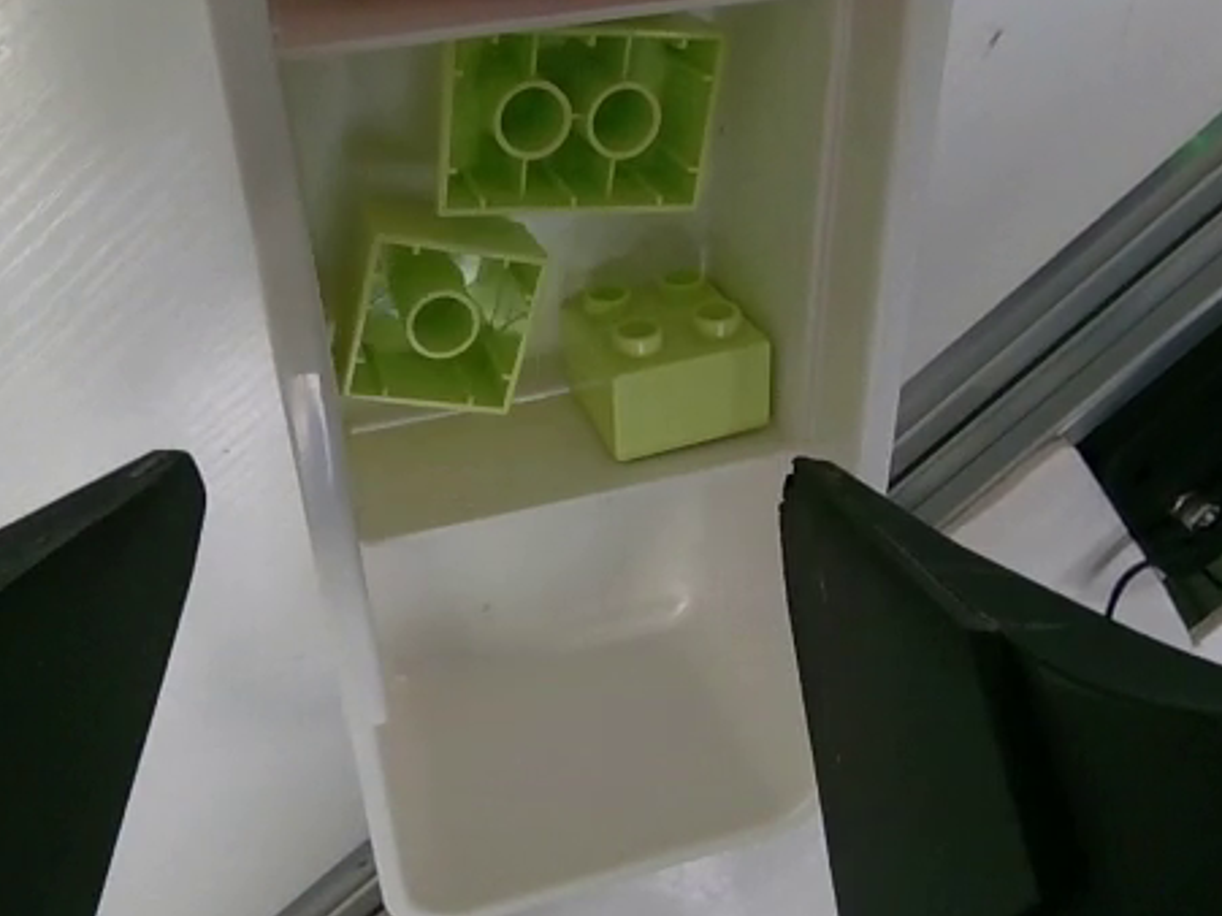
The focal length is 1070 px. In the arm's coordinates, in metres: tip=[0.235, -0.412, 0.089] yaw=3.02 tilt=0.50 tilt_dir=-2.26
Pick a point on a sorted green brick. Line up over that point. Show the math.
Sorted green brick: pixel (583, 120)
Going straight down, the gripper lands at: (409, 343)
Offset right in the image: about 0.031 m
Offset up in the image: about 0.038 m
Image right, in the arm's axes = (cos(yaw), sin(yaw)) = (cos(3.02), sin(3.02)) = (-0.993, 0.121)
Image up, in the arm's axes = (-sin(yaw), cos(yaw)) = (-0.121, -0.993)
Move = offset right * image right + offset up * image up = 0.031 * (-0.993, 0.121) + 0.038 * (-0.121, -0.993) = (-0.035, -0.034) m
Goal = tip + move = (0.235, -0.412) + (-0.035, -0.034) = (0.200, -0.446) m
Distance to move = sqrt((-0.035)^2 + (-0.034)^2) = 0.049 m
Lined up to begin with (within 0.02 m)? 0.049 >= 0.02, so no
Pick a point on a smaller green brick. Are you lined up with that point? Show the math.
Smaller green brick: pixel (667, 364)
Going straight down, the gripper lands at: (409, 343)
Offset right in the image: about 0.046 m
Offset up in the image: about -0.005 m
Image right, in the arm's axes = (cos(yaw), sin(yaw)) = (cos(3.02), sin(3.02)) = (-0.993, 0.121)
Image up, in the arm's axes = (-sin(yaw), cos(yaw)) = (-0.121, -0.993)
Move = offset right * image right + offset up * image up = 0.046 * (-0.993, 0.121) + (-0.005) * (-0.121, -0.993) = (-0.045, 0.011) m
Goal = tip + move = (0.235, -0.412) + (-0.045, 0.011) = (0.190, -0.401) m
Distance to move = sqrt((-0.045)^2 + 0.011^2) = 0.046 m
Lined up (within 0.02 m)? 0.046 >= 0.02, so no
